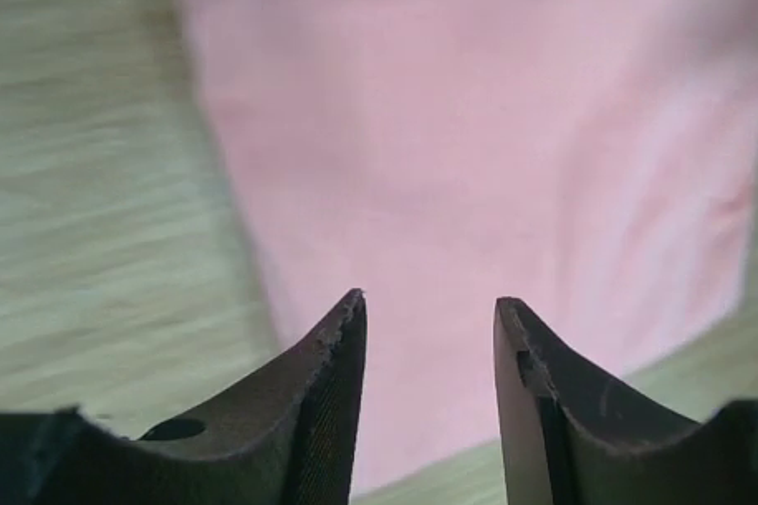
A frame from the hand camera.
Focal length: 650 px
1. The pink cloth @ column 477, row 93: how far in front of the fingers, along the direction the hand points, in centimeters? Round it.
10
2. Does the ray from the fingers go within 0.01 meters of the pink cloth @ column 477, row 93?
nope
